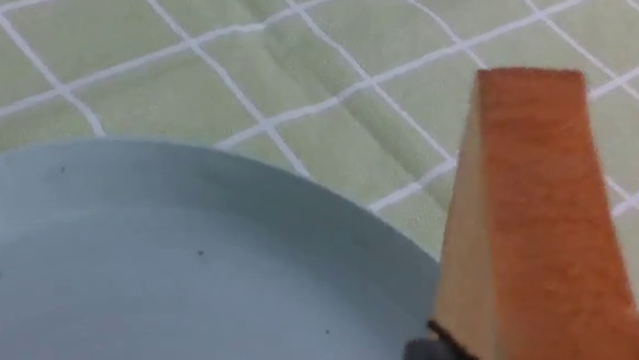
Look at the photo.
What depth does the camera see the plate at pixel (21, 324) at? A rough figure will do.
That's 226 mm.
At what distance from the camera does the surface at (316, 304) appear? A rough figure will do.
I'd say 255 mm.
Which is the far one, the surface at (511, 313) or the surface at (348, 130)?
The surface at (348, 130), by depth.
